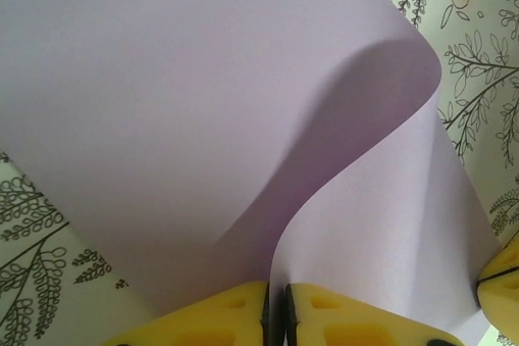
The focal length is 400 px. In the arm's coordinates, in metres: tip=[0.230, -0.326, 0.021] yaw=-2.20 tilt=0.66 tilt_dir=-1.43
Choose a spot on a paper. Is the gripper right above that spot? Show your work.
Paper: pixel (191, 90)
Where the gripper would land: (268, 292)
Gap right in the image: about -0.020 m
Gap up in the image: about 0.049 m
Image right, in the arm's axes = (cos(yaw), sin(yaw)) = (cos(-2.20), sin(-2.20)) = (-0.589, -0.808)
Image up, in the arm's axes = (-sin(yaw), cos(yaw)) = (0.808, -0.589)
Move = gap right * image right + gap up * image up = -0.020 * (-0.589, -0.808) + 0.049 * (0.808, -0.589) = (0.051, -0.013) m
New position = tip + move = (0.230, -0.326) + (0.051, -0.013) = (0.281, -0.339) m
Distance to move = sqrt(0.051^2 + (-0.013)^2) = 0.053 m
Lined up (within 0.02 m)? 0.053 >= 0.02, so no
